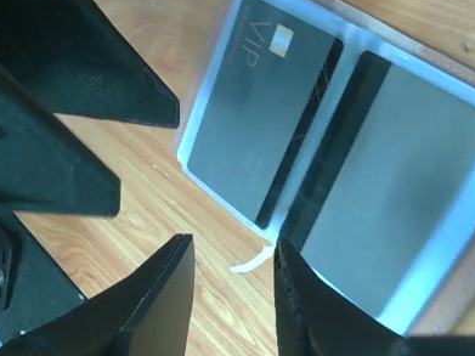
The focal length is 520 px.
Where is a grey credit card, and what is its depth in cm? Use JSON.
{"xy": [282, 54], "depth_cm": 20.9}
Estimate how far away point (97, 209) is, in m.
0.150
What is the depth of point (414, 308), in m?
0.185
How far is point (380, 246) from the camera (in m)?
0.191
